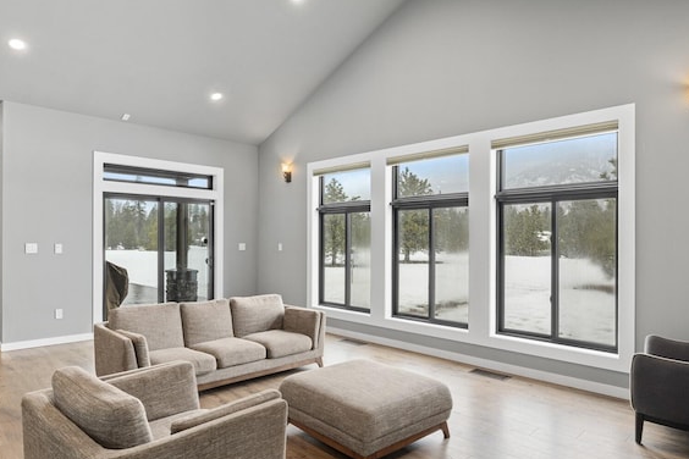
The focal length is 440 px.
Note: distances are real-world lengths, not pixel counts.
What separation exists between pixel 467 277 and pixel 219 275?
4125 mm

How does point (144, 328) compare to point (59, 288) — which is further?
point (59, 288)

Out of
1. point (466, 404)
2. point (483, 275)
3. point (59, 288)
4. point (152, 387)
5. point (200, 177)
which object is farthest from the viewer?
point (200, 177)

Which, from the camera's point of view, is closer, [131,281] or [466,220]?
[466,220]

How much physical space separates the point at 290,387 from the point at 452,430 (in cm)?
120

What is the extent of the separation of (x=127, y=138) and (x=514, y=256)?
5407 millimetres

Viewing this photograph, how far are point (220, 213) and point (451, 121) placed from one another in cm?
407

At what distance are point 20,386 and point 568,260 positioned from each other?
527cm

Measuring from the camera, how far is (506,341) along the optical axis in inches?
178

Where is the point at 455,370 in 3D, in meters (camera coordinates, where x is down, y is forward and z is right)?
(1.46, 4.55, 1.14)

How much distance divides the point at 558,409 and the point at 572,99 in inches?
108

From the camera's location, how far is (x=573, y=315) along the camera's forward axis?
4.25m

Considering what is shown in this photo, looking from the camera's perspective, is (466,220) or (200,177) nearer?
(466,220)

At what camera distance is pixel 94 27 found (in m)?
4.63

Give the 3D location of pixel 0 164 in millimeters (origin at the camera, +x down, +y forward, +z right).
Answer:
(-787, 5352, -4150)

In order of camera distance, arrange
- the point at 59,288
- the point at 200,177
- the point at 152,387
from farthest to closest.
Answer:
the point at 200,177 > the point at 59,288 > the point at 152,387

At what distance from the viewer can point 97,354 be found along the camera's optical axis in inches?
147

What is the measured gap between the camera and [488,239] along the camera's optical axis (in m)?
4.70

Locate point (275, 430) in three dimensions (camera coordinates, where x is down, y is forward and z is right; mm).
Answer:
(903, 1973, -310)

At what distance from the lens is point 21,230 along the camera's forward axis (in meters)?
5.37

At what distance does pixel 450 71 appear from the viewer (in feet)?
16.7

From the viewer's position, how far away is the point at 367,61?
237 inches

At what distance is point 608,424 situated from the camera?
127 inches
